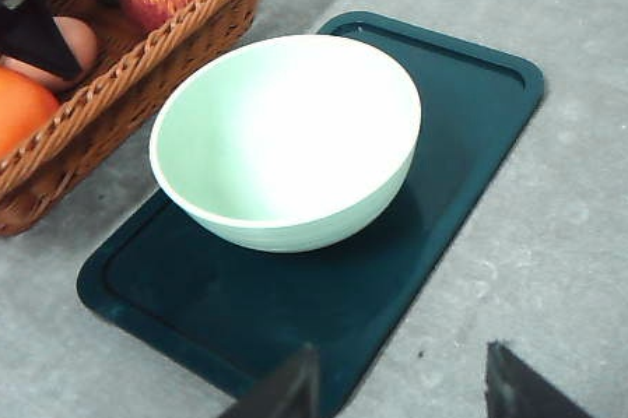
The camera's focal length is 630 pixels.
Input: check: width of the bowl at (283, 144) < 300 mm? Write 1 for yes and 0 for no.
Output: 1
Input: In terms of distance to the camera, which is greater: the egg at (77, 34) or the tray at (221, 306)?
Output: egg
Input: What's the 3D distance the tray at (221, 306) to the bowl at (283, 144) in millimetres? Just the number.
Output: 101
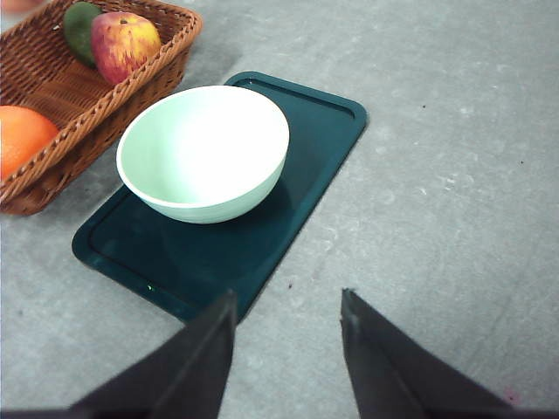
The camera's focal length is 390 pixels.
Input: In terms of distance to the camera, which is greater: the green fruit at (80, 13) or the bowl at (201, 156)?
Output: green fruit
Input: What's the 3D distance the orange at (26, 133) to the tray at (177, 264) in millimetres? Just the number.
Output: 167
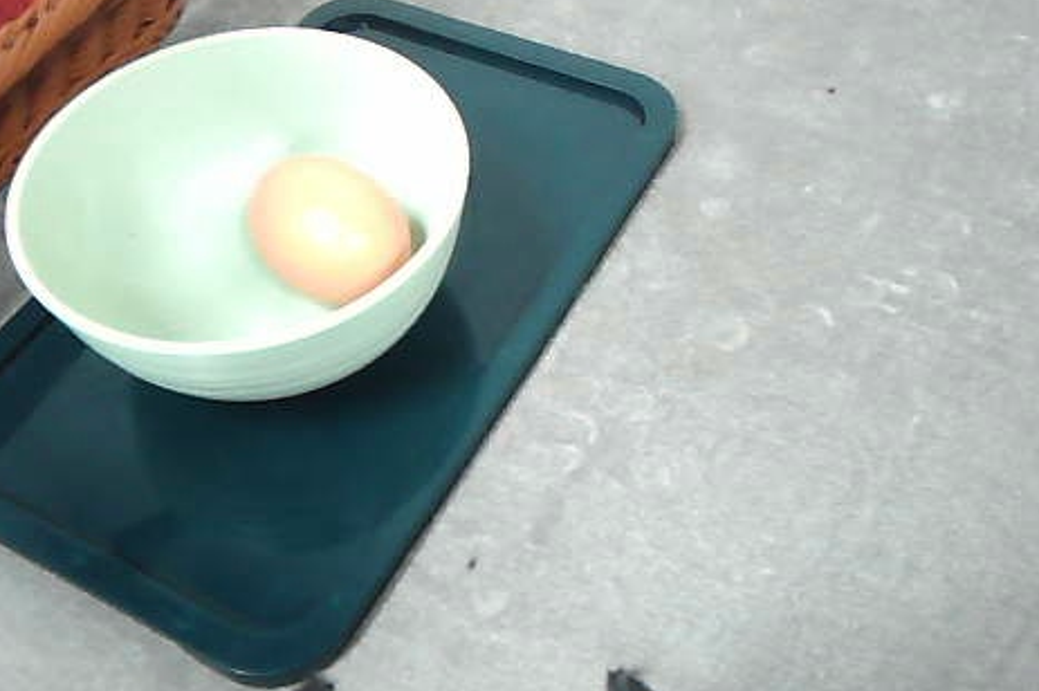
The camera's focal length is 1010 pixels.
Input: What's the 3D distance the egg at (324, 225) to the tray at (250, 528) in millimetres? Just the number.
Output: 94
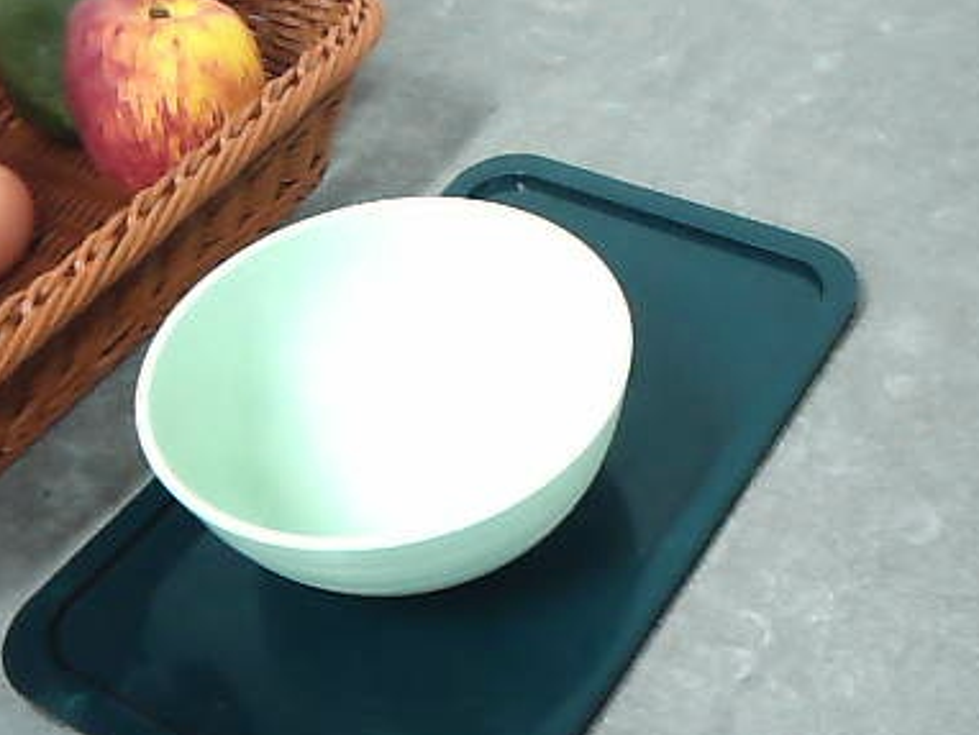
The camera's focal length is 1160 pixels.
Input: What's the 3D distance the bowl at (380, 398) to the tray at (267, 695) in millimetres? Just the number.
Output: 101
